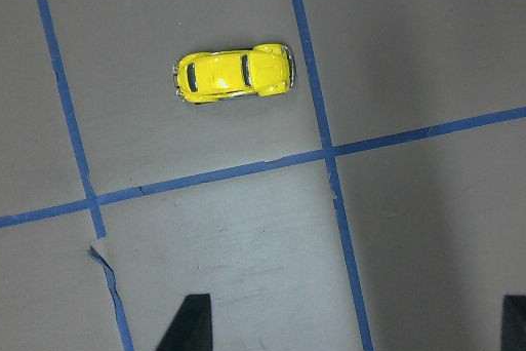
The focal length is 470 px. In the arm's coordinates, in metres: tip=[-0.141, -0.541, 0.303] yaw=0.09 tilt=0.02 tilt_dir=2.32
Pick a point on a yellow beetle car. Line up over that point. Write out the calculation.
Yellow beetle car: pixel (263, 71)
Spot straight below the gripper: (333, 165)
Gap right in the picture ≈ -0.065 m
Gap up in the picture ≈ 0.092 m
Picture right, in the arm's axes = (cos(yaw), sin(yaw)) = (cos(0.09), sin(0.09)) = (0.996, 0.090)
Picture up, in the arm's axes = (-sin(yaw), cos(yaw)) = (-0.090, 0.996)
Move = gap right * picture right + gap up * picture up = -0.065 * (0.996, 0.090) + 0.092 * (-0.090, 0.996) = (-0.073, 0.086) m
Target = tip + move = (-0.141, -0.541) + (-0.073, 0.086) = (-0.214, -0.455) m
Distance to move = sqrt((-0.073)^2 + 0.086^2) = 0.113 m
Lined up to begin with (within 0.02 m)? 0.113 >= 0.02, so no
